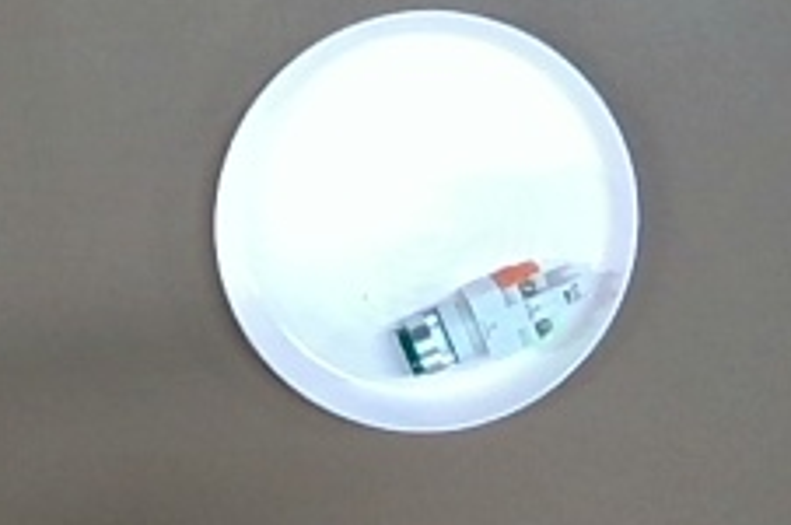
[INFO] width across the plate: 0.186 m
